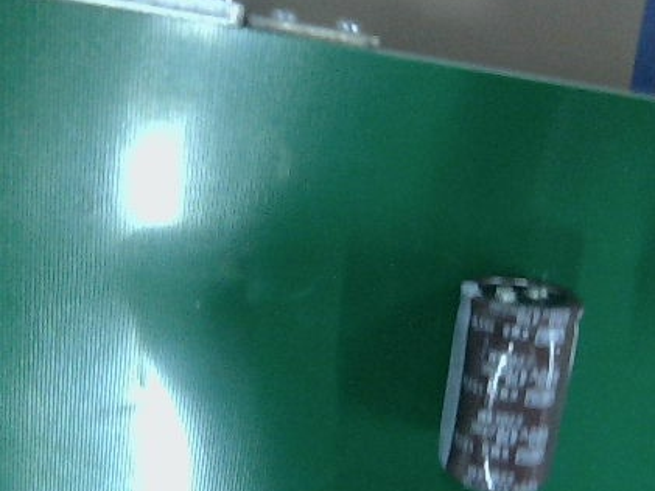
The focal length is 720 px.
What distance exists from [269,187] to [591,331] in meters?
0.10

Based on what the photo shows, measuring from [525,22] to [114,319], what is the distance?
16.1 centimetres

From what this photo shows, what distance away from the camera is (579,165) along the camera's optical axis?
18.6 cm

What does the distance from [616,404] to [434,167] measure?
88 mm

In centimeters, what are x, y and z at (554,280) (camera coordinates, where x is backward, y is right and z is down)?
(-19.3, 6.2, 1.0)

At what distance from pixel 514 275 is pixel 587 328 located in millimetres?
26

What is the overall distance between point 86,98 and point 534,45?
0.476 feet

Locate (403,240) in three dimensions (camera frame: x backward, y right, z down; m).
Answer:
(-0.191, 0.020, -0.001)

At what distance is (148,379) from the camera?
0.655 ft

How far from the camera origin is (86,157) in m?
0.18

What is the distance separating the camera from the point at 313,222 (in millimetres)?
190

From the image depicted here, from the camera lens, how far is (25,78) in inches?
7.08

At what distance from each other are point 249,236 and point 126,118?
42mm

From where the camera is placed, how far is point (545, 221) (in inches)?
7.46

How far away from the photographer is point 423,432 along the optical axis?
20.3 cm

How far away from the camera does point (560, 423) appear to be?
0.20 metres

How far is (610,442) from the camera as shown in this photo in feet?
0.67

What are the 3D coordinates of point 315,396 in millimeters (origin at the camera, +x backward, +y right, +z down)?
(-201, -4, 43)
